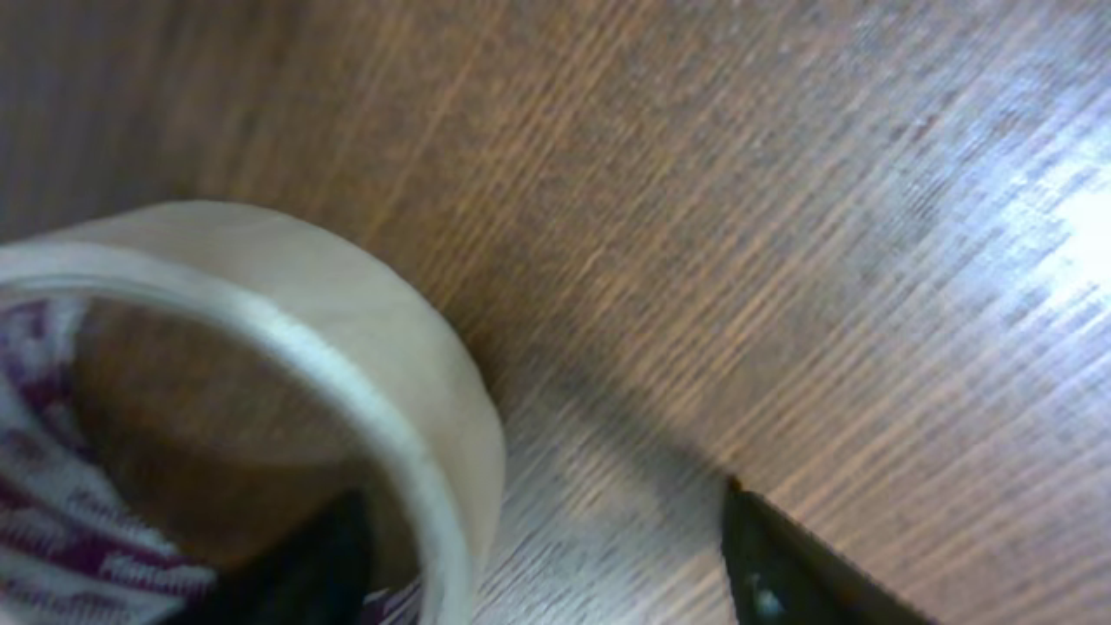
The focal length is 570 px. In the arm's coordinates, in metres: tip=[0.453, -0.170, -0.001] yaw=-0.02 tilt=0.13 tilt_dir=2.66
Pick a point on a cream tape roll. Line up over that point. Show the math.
Cream tape roll: at (230, 266)
Going straight down, the gripper lands at: (553, 491)
Error right in the picture ≈ -0.037 m
Error up in the picture ≈ 0.047 m
Picture right, in the arm's axes = (cos(yaw), sin(yaw)) = (cos(-0.02), sin(-0.02)) = (1.000, -0.020)
Picture up, in the arm's axes = (-sin(yaw), cos(yaw)) = (0.020, 1.000)
Move = error right · picture right + error up · picture up = -0.037 · (1.000, -0.020) + 0.047 · (0.020, 1.000) = (-0.036, 0.048) m
Goal = tip + move = (0.453, -0.170) + (-0.036, 0.048) = (0.417, -0.122) m
Distance to move = √((-0.036)² + 0.048²) = 0.060 m
Already lined up (within 0.02 m)? 0.060 ≥ 0.02, so no
